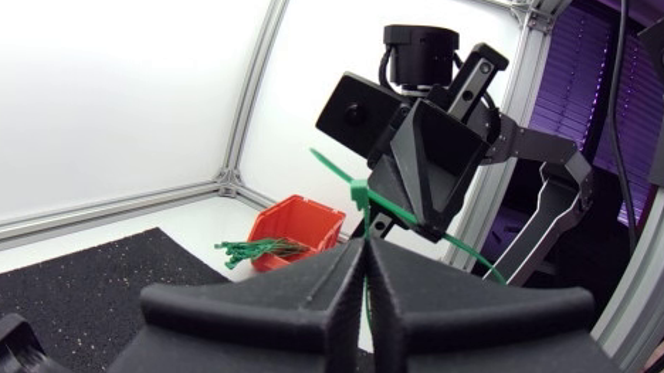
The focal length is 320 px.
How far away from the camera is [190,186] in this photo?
865 millimetres

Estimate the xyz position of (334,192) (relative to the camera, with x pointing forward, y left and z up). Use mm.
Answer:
(897, -6, -16)

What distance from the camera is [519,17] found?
609 mm

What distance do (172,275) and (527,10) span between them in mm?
959

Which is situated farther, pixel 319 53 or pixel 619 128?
pixel 619 128

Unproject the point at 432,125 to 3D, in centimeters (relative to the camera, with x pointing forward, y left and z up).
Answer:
(18.1, -5.9, 3.6)

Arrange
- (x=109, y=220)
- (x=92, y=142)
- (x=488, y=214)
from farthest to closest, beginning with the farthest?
(x=488, y=214)
(x=109, y=220)
(x=92, y=142)

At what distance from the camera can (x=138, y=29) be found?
1.720 feet

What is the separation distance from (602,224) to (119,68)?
175.7 cm

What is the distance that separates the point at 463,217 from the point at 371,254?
2.350 feet

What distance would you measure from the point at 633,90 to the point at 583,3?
0.825m

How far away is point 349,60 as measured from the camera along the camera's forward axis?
0.818 meters

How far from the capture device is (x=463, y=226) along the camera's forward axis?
738mm

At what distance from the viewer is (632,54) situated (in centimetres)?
153.4

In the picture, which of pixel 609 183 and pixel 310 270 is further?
pixel 609 183

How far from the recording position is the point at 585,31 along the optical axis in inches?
68.65

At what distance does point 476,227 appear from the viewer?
72.6 centimetres

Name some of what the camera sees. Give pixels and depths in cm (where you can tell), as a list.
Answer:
- tie [346,180]
- red box [297,226]: 81.0 cm
